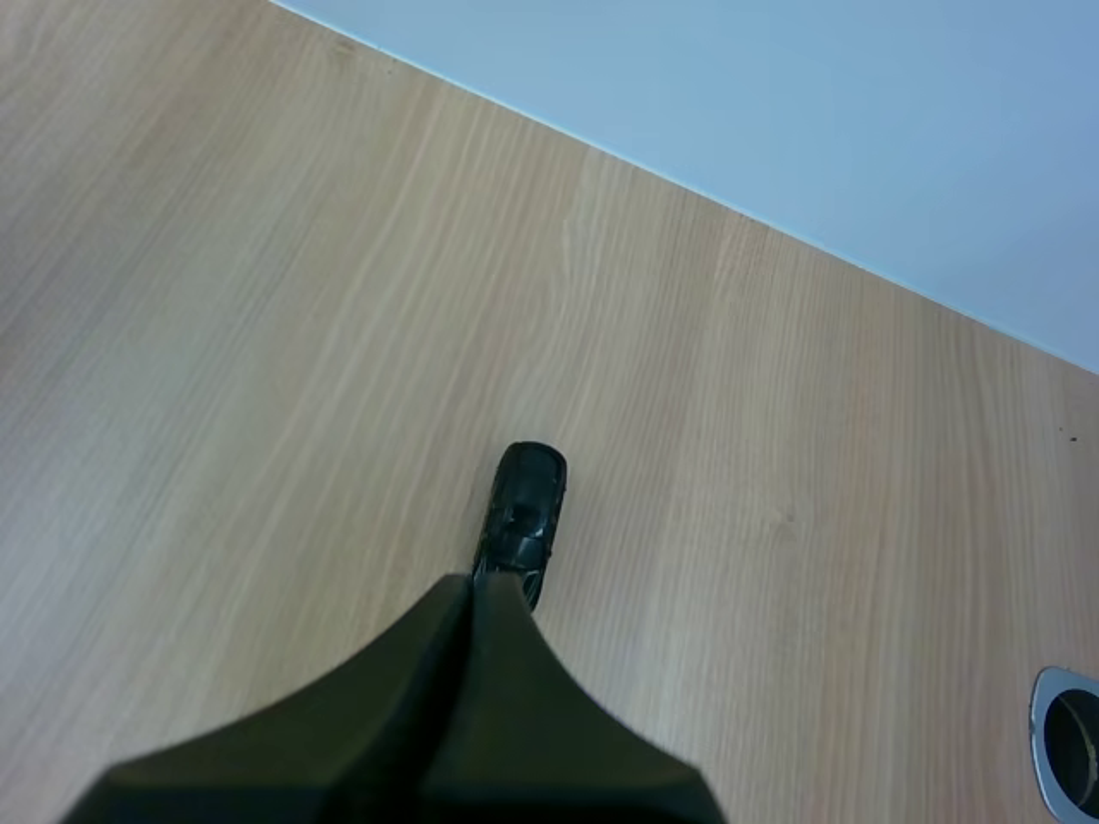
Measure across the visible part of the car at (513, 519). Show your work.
Physical span ≈ 2.7 cm
Opposite edges: (487, 513), (555, 530)
Span in pixels = √((555 - 487)² + (530 - 513)²) = 70 px
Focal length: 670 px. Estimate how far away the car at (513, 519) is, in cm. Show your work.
Depth = focal length · physical span / span in pixels = 670 · 2.7 / 70 = 25.8 cm
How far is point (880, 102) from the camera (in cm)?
29.0
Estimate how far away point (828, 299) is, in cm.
36.8
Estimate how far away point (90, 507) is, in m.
0.230
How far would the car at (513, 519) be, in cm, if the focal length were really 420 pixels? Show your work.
Depth = focal length · physical span / span in pixels = 420 · 2.7 / 70 = 16.2 cm
